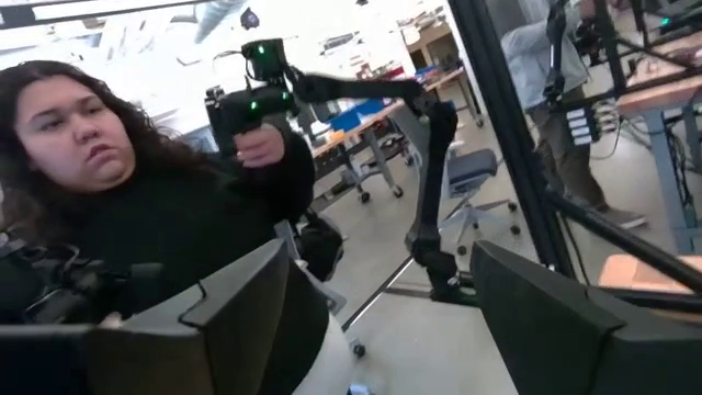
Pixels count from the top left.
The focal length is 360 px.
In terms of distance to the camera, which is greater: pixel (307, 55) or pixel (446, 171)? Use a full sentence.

When pixel (307, 55) and pixel (446, 171) are compared by camera distance, the farther is pixel (307, 55).

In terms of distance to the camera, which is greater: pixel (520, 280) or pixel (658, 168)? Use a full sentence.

When pixel (520, 280) and pixel (658, 168) are compared by camera distance, the farther is pixel (658, 168).

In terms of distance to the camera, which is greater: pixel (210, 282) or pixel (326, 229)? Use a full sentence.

When pixel (210, 282) and pixel (326, 229) are compared by camera distance, the farther is pixel (326, 229).

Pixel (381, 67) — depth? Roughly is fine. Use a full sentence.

Seen from the camera, pixel (381, 67) lies at a depth of 5.4m.

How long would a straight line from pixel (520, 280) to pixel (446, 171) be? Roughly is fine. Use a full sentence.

The distance of pixel (520, 280) from pixel (446, 171) is about 2.6m.

